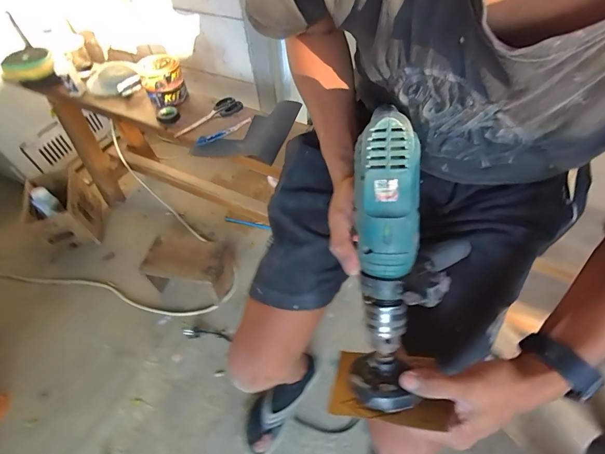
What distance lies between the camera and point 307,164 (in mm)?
494

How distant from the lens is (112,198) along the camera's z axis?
1.295 m

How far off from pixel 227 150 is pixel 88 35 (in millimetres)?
985

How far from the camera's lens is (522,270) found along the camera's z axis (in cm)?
44.2

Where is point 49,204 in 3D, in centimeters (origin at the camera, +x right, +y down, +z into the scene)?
(-85.4, -7.4, 108.1)

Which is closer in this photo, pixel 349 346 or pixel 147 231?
pixel 349 346

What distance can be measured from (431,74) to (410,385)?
11.10 inches

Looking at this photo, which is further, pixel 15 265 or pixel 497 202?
pixel 15 265

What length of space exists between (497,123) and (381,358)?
0.249 metres

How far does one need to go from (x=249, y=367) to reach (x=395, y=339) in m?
0.224

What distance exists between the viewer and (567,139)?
25.0 centimetres

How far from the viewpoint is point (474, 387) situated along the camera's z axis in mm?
287

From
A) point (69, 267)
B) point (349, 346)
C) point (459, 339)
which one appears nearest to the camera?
point (459, 339)

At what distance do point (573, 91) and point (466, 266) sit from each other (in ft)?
0.847

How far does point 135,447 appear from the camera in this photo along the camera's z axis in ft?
2.648

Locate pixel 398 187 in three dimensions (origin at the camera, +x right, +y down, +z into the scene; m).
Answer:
(0.087, -0.036, 0.292)

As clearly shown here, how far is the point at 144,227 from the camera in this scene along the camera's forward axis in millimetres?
1299

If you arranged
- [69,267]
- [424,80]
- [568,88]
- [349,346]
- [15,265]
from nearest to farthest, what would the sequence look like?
[568,88] → [424,80] → [349,346] → [69,267] → [15,265]

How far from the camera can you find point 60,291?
3.439 feet

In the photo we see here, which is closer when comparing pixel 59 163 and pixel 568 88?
pixel 568 88

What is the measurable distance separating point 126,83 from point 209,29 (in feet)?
1.026

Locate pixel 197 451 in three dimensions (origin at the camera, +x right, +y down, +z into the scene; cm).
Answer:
(-26.3, 56.4, 80.5)

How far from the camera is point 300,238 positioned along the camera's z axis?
0.467 m
